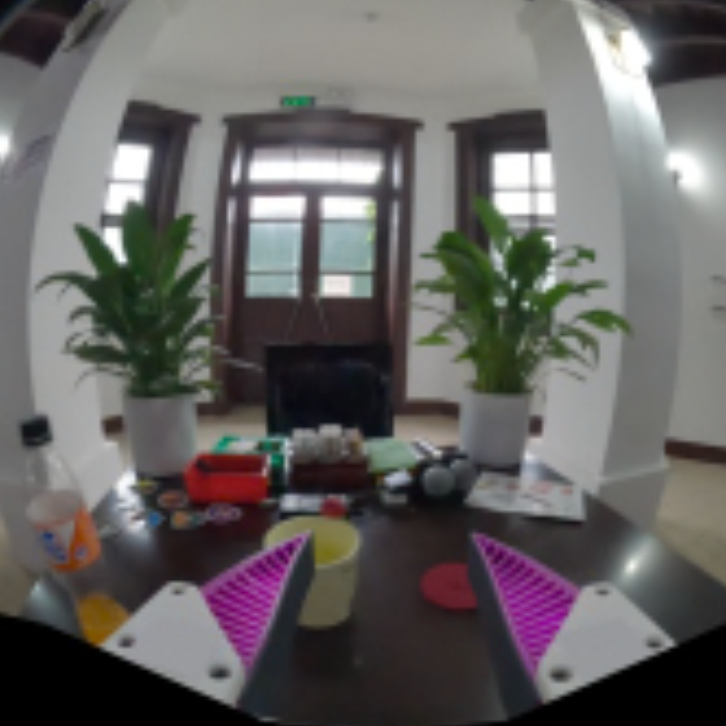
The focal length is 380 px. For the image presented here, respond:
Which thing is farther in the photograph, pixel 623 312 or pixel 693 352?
pixel 693 352

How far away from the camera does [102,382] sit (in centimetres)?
304.3

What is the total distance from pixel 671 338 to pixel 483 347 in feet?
3.48

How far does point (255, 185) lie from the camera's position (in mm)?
3704

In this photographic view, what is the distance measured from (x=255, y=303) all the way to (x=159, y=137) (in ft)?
7.44

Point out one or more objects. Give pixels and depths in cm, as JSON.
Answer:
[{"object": "dark cabinet", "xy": [325, 373], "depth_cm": 117.6}, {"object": "dark bench", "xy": [400, 653], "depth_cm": 28.5}, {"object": "yellow-green cup", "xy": [330, 575], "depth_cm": 30.8}, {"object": "dark-framed door", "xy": [317, 251], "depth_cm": 391.3}, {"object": "red lid", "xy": [448, 583], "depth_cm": 39.1}]

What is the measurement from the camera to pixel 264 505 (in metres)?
0.58

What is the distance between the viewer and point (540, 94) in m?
2.73

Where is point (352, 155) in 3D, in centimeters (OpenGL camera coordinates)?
(-15.2, 230.8, -379.2)

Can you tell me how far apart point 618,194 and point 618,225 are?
0.409 ft

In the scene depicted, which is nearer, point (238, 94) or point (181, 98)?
point (181, 98)

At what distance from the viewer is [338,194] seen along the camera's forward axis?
383.4cm

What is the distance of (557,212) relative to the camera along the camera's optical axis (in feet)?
4.80

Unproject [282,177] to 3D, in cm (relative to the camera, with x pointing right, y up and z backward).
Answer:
(-90.2, 203.3, -375.9)

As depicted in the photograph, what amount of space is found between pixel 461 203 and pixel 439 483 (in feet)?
11.71

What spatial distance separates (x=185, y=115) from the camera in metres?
2.97

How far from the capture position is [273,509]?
574 mm

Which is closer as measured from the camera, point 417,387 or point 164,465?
point 164,465
